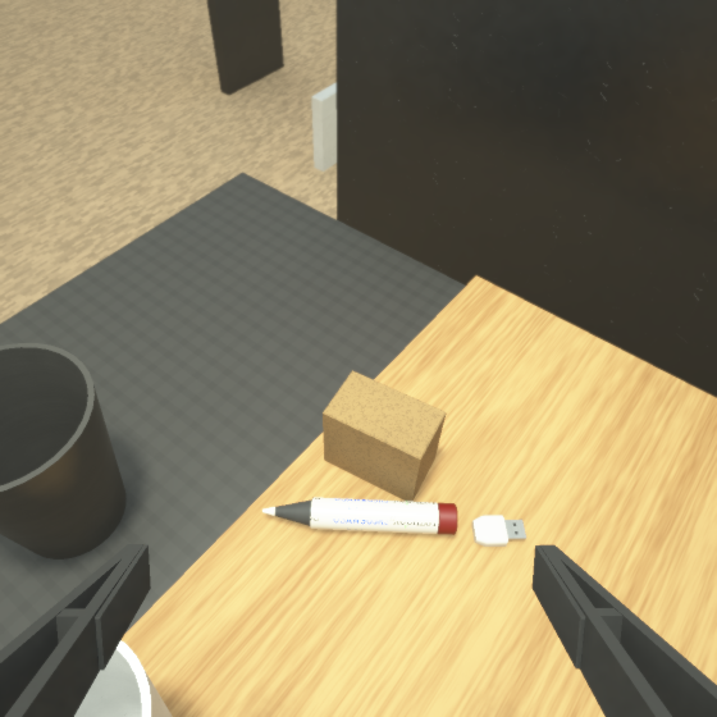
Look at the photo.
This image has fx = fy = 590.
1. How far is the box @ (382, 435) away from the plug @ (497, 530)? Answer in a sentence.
The straight-line distance between the box @ (382, 435) and the plug @ (497, 530) is 93 mm.
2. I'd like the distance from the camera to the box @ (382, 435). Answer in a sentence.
The box @ (382, 435) lies at roughly 340 mm from the camera.
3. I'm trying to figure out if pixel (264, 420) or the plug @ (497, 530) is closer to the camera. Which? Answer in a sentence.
Looking at pixel (264, 420) and the plug @ (497, 530), the camera sits closer to the plug @ (497, 530).
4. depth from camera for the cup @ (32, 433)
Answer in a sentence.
Relative to the camera, the cup @ (32, 433) sits at a depth of 352 mm.
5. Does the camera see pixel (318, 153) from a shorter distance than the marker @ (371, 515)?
no
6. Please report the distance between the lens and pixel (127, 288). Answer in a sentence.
In camera coordinates, pixel (127, 288) has a depth of 492 mm.
